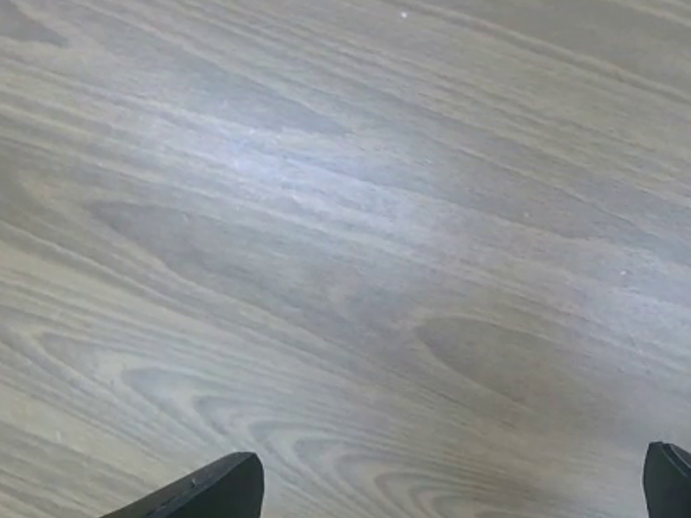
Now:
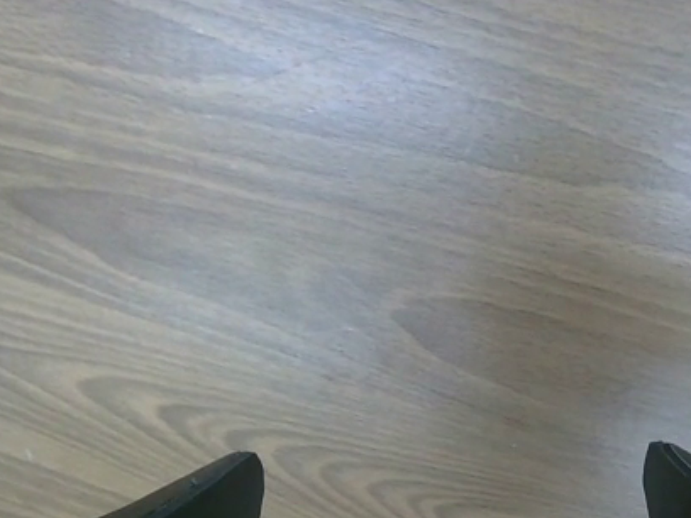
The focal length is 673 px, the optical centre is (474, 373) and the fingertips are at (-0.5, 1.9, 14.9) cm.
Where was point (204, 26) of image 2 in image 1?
[289, 92]
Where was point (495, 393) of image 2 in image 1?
[493, 399]
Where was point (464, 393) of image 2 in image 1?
[468, 398]
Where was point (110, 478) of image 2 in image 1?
[135, 462]
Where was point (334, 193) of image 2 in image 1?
[377, 227]
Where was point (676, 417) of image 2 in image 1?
[639, 426]
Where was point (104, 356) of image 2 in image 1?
[151, 349]
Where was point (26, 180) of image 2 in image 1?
[113, 196]
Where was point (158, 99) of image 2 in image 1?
[241, 142]
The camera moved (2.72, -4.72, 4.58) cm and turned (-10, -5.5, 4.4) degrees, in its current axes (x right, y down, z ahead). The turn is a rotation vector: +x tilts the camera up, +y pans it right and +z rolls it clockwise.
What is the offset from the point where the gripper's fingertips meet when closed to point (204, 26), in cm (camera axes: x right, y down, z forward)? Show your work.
Same point in image 1: (289, 92)
Lens distortion: small
With the camera's turn undone = (289, 92) rotated by (10, 5.5, -4.4) degrees = (316, -35)
Shift in x = 316 - 204 = 112 px
Pixels from centre = 316 - 474 = -158 px
Depth = (focal length · move right - pixels from centre · move ahead) / shift = (673 · 2.72 - (-158) · 4.58) / 112 = (1830.56 - (-723.64)) / 112 = 2554.2 / 112 = 22.8 cm
Right of the camera ≈ -9.3 cm
Down from the camera ≈ -12.0 cm
Offset = (right, down, depth) - fingertips = (-9.3, -12.0, 22.8) - (-0.5, 1.9, 14.9) = (-8.8, -13.9, 7.9) cm
Would the fingertips close on that exact spot? no
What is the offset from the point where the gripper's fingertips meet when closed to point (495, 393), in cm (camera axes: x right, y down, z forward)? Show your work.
Same point in image 1: (493, 399)
Lens distortion: small
With the camera's turn undone = (493, 399) rotated by (10, 5.5, -4.4) degrees = (556, 277)
Shift in y = 277 - 393 = -116 px
Pixels from centre = 277 - 373 = -96 px
Depth = (focal length · move down - pixels from centre · move ahead) / shift = (673 · (-4.72) - (-96) · 4.58) / (-116) = (-3176.56 - (-439.68)) / (-116) = -2736.88 / (-116) = 23.6 cm
Right of the camera = (x - centre x) · depth / focal length = (495 - 474) · 23.6 / 673 = 0.7 cm
Down from the camera = (y - centre y) · depth / focal length = (393 - 373) · 23.6 / 673 = 0.7 cm
Offset = (right, down, depth) - fingertips = (0.7, 0.7, 23.6) - (-0.5, 1.9, 14.9) = (1.2, -1.2, 8.7) cm
Would the fingertips close on that exact spot? no
